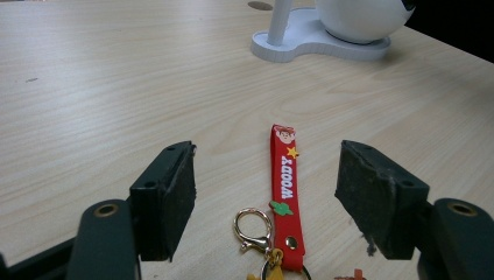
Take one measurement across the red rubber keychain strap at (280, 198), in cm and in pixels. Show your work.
Real size ~ 1.7 cm
Edge pixels: (272, 199), (297, 197)
Size in pixels = sqrt((297 - 272)**2 + (199 - 197)**2) = 25 px
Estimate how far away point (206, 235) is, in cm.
14.5
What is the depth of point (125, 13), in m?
0.350
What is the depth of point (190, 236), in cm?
14.3
